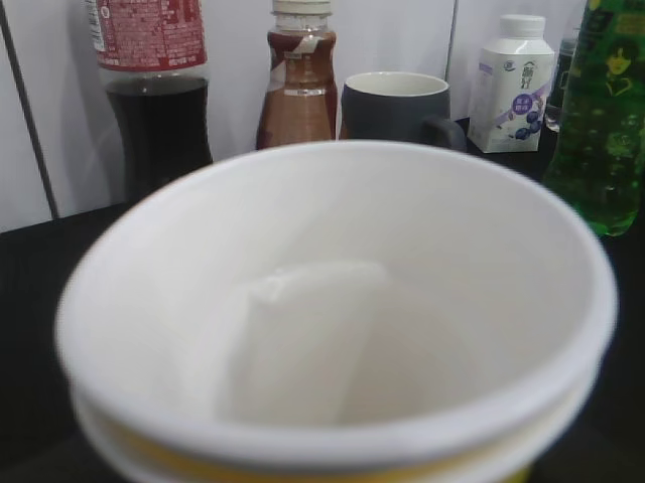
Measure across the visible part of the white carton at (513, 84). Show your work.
True size ≈ 6.2 cm
Edges: (476, 77), (548, 91)
Size in the image = √((548 - 476)² + (91 - 77)²) = 73 px
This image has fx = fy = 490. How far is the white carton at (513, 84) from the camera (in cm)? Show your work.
Distance = focal length × true size / size in the image = 490 × 6.2 / 73 = 41.6 cm
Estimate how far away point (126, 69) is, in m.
0.260
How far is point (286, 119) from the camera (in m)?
0.262
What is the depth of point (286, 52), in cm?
25.1
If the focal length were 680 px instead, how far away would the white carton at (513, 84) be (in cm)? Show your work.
Distance = focal length × true size / size in the image = 680 × 6.2 / 73 = 57.8 cm
